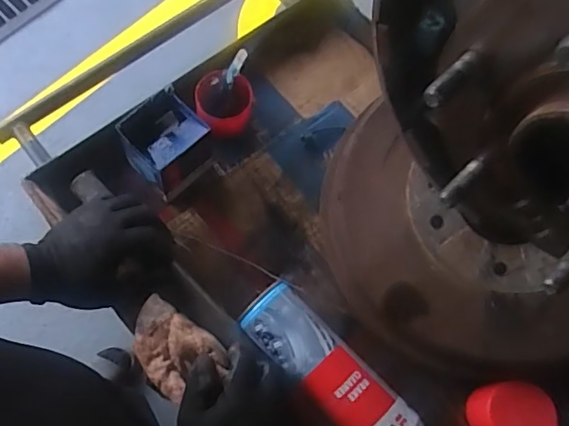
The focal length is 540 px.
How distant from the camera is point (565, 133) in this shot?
26.8 centimetres

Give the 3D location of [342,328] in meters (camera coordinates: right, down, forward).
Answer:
(0.060, 0.127, 0.596)

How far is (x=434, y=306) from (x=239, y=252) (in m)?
0.217

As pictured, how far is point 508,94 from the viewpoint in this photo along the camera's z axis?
0.954 ft

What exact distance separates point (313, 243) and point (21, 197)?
1.107 m

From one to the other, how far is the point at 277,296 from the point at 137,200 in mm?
176

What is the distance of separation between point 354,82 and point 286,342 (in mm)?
366

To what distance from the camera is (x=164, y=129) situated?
0.582 meters

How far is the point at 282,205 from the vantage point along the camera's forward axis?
0.652 meters

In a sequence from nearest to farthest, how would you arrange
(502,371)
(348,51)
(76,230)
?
(76,230) → (502,371) → (348,51)

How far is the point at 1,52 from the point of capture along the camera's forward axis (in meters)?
1.606

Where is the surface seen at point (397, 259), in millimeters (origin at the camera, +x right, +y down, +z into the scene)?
(107, 48, 550)

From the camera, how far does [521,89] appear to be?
11.12 inches

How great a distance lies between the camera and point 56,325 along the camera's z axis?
51.2cm

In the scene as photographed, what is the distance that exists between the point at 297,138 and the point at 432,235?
0.213 metres

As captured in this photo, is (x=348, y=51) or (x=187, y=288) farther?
(x=348, y=51)

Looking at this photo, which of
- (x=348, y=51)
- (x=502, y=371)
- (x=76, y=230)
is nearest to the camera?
(x=76, y=230)

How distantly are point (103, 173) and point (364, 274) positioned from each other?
1.062ft

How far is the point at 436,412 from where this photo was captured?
1.904 feet

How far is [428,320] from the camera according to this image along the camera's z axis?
54.1 centimetres

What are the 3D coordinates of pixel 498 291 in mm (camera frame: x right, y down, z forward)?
(196, 76, 541)

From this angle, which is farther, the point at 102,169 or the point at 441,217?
the point at 102,169

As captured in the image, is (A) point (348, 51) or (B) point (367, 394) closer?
(B) point (367, 394)
